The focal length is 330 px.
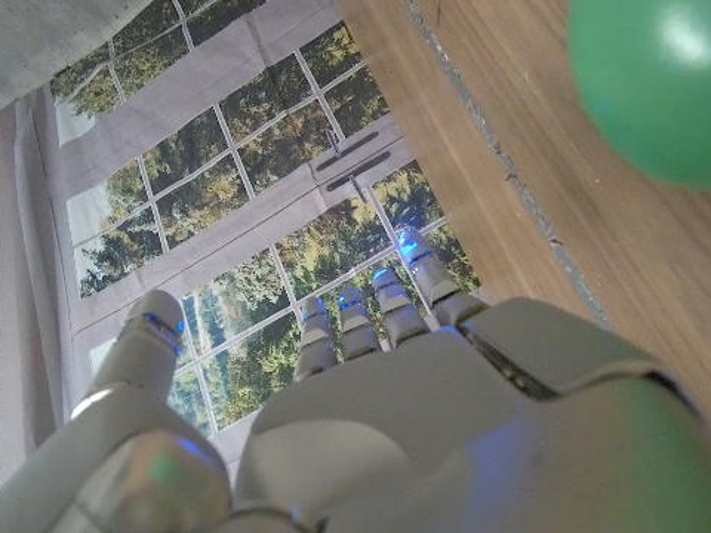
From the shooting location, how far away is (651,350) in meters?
0.200

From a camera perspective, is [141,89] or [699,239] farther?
[141,89]

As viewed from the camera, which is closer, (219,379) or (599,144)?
(599,144)

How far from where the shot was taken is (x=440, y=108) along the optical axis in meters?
0.362

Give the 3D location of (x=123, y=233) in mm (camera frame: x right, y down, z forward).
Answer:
(-468, -61, 665)

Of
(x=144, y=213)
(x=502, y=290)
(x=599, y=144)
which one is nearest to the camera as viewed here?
(x=599, y=144)

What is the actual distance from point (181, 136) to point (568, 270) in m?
0.728

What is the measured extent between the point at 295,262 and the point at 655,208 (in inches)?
19.04

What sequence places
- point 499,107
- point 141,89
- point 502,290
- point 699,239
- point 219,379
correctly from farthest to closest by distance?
point 141,89, point 219,379, point 502,290, point 499,107, point 699,239

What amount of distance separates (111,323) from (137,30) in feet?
2.158

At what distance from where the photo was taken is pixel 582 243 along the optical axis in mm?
220

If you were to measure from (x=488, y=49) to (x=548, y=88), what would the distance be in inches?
2.49

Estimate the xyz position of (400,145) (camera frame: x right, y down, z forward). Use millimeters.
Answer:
(78, -192, 583)

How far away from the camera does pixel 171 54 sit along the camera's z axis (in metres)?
0.752

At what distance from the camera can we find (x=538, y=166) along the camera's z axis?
0.761 feet

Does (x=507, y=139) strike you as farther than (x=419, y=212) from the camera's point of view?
No

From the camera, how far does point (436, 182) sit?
50.4 cm

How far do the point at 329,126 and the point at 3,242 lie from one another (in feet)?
2.373

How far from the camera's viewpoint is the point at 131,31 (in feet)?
2.664

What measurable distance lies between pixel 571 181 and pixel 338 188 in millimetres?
423

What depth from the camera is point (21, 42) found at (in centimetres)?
78.9

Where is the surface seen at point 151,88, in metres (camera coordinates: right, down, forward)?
(-0.456, -0.366, 0.743)

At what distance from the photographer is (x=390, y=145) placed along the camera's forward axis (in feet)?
1.927
